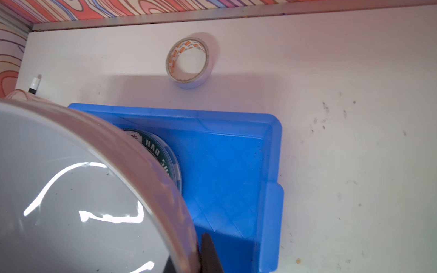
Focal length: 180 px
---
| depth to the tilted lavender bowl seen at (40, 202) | 102 millimetres |
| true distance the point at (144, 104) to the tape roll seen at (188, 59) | 127 millimetres |
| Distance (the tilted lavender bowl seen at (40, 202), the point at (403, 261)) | 408 millimetres |
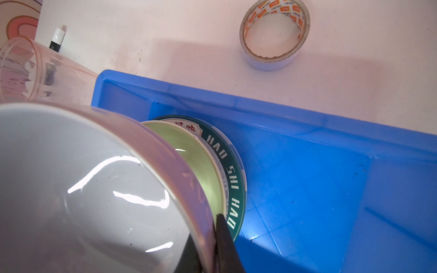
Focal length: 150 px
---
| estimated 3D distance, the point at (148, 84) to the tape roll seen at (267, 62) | 156 millimetres |
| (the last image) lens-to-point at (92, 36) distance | 334 millimetres |
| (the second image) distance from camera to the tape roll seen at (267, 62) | 209 millimetres |
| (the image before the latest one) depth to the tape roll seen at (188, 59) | 377 millimetres |
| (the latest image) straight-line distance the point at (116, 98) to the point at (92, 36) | 232 millimetres |
